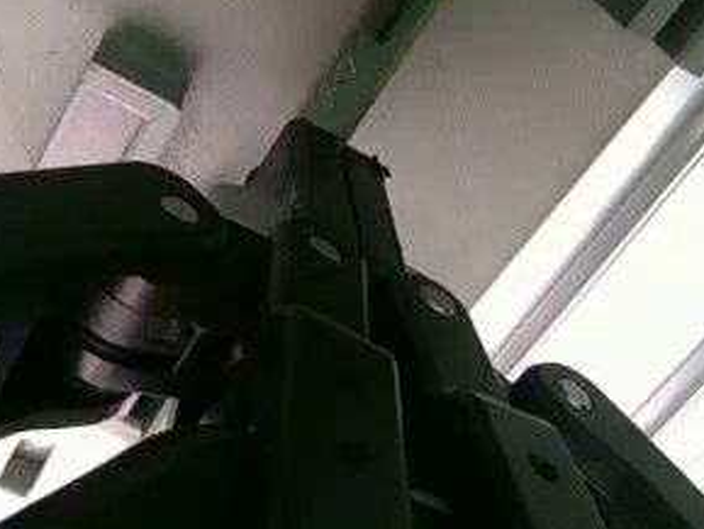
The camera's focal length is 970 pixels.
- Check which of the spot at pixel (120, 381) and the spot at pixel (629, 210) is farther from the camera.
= spot at pixel (629, 210)
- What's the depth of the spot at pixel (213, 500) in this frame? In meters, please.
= 0.083
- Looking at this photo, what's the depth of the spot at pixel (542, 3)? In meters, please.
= 0.169
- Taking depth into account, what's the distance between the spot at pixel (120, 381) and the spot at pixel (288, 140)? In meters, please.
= 0.058
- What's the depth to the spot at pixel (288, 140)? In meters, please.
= 0.155
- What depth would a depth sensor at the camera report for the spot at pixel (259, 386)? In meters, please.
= 0.095
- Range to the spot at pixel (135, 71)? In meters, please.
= 0.163
